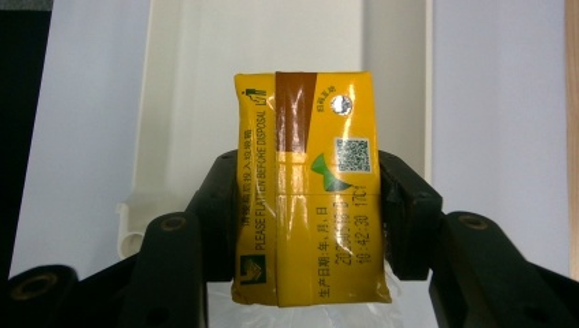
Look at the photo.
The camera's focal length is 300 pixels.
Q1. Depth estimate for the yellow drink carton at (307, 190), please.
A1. About 8.2 cm.

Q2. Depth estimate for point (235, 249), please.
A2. About 8.0 cm.

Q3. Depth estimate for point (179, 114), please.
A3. About 25.9 cm.

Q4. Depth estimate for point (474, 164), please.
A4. About 28.4 cm.

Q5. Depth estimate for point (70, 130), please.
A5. About 25.0 cm.

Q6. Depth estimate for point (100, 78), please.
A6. About 25.7 cm.

